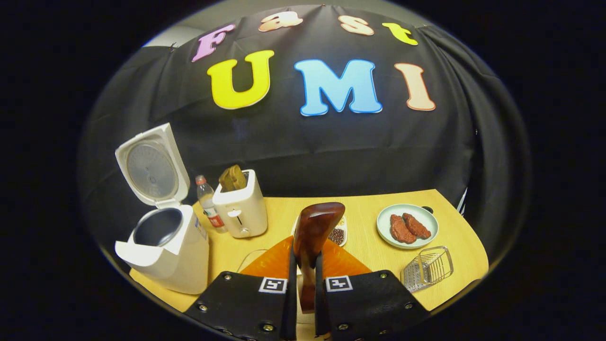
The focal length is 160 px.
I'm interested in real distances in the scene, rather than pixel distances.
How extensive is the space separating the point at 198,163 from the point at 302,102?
0.614 metres

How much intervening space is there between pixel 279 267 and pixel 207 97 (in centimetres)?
79.2

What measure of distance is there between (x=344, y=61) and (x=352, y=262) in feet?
2.425

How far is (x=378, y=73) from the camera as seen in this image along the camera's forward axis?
46.8 centimetres

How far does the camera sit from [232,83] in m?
0.505

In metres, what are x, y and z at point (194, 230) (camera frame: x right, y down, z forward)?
(-0.283, 0.164, 0.288)

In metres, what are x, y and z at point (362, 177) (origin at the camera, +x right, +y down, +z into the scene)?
(0.262, 0.018, 0.656)

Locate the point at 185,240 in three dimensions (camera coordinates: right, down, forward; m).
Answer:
(-0.264, 0.168, 0.225)

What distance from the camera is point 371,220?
0.427 meters

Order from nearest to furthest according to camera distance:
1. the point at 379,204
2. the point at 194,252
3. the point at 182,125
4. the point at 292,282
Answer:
the point at 292,282
the point at 194,252
the point at 379,204
the point at 182,125

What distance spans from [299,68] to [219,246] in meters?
0.808

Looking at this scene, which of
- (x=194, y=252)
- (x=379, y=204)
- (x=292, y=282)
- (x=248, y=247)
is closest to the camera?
(x=292, y=282)

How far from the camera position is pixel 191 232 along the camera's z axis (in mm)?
268

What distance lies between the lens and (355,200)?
548mm

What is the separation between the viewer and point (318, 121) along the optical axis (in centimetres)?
58.5

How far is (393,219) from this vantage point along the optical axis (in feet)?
1.263

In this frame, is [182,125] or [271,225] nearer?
[271,225]

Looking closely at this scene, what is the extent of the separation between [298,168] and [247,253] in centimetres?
44.3

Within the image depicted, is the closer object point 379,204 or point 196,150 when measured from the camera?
point 379,204

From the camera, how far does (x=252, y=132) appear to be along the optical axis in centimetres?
61.3

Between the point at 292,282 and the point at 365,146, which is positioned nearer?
the point at 292,282

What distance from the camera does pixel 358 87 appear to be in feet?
1.681

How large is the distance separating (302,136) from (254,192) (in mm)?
333
